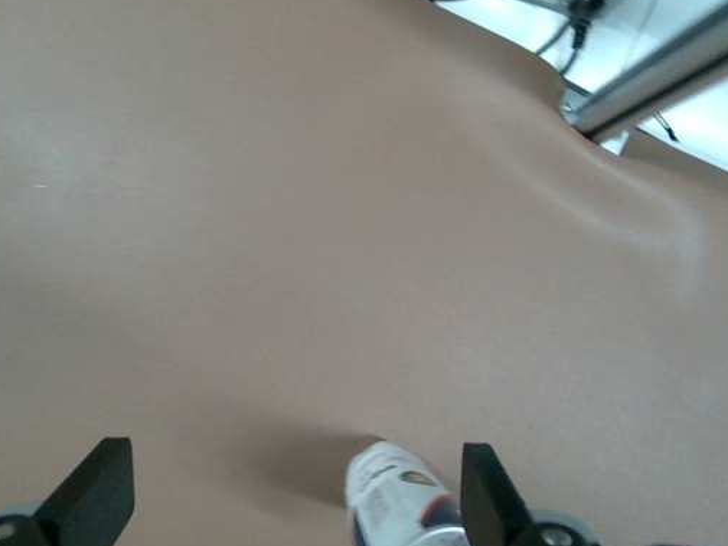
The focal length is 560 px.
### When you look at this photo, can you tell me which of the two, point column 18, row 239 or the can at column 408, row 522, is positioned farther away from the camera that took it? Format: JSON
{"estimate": "point column 18, row 239"}

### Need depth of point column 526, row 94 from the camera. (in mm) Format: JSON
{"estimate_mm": 582}

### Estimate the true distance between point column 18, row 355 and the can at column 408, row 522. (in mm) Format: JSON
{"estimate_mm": 381}

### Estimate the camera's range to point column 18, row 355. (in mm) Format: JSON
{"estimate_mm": 495}

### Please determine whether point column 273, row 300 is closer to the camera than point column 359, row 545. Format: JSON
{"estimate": false}

